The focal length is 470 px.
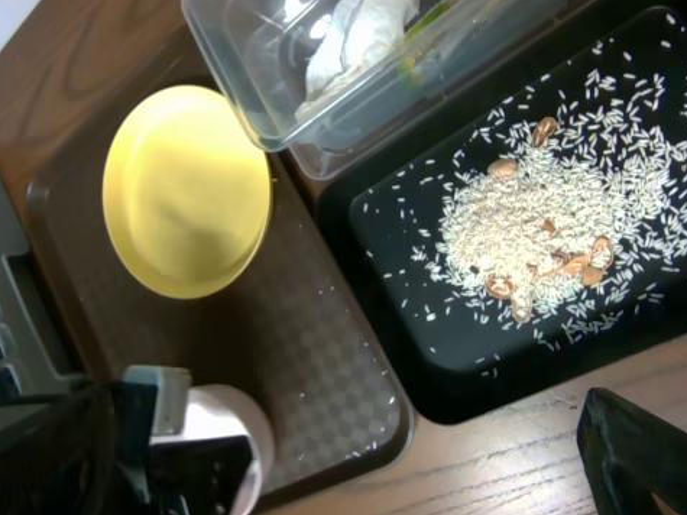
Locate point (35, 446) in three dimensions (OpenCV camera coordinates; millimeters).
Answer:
(-48, 29, 72)

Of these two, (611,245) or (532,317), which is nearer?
(611,245)

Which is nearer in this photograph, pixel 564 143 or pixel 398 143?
pixel 564 143

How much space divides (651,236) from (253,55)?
11.43 inches

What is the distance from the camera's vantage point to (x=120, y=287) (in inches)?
18.49

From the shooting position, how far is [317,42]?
344 mm

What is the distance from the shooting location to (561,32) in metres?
0.300

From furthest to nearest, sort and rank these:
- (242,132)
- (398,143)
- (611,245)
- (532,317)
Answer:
1. (242,132)
2. (398,143)
3. (532,317)
4. (611,245)

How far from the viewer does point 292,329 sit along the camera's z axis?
1.300 ft

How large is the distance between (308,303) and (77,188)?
288 millimetres

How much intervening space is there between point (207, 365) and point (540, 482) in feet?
0.952

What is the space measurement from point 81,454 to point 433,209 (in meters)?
0.292

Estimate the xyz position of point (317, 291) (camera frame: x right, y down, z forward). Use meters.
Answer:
(-0.021, 0.028, 0.385)

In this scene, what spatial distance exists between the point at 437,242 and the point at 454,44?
13.3 centimetres

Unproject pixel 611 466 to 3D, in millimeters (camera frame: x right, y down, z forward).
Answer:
(48, 37, 84)

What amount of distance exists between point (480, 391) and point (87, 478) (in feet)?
0.982

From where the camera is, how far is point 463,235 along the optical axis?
33.5cm

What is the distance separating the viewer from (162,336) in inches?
17.83

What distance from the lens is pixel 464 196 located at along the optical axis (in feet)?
1.093

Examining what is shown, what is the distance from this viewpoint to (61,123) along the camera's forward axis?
1.616ft

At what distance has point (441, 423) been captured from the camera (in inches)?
13.53

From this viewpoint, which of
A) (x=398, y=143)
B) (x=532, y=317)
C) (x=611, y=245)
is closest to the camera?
(x=611, y=245)

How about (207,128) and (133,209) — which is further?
(133,209)
